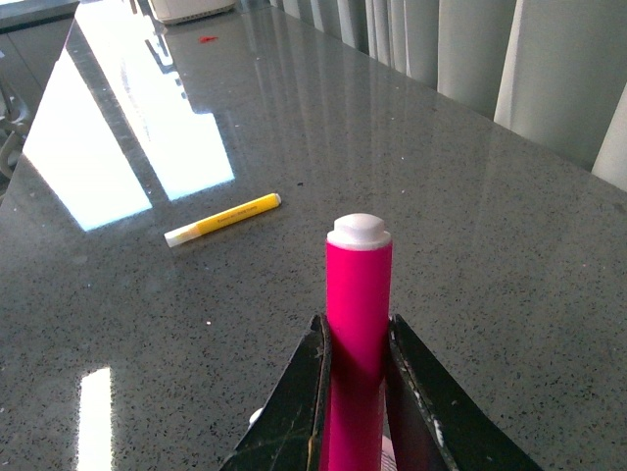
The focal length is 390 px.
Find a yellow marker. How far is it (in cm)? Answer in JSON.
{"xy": [223, 219], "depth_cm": 43.4}
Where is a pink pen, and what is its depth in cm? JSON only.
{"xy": [358, 295], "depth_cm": 8.7}
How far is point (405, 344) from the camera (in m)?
0.084
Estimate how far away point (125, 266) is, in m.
0.414
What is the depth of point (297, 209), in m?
0.447
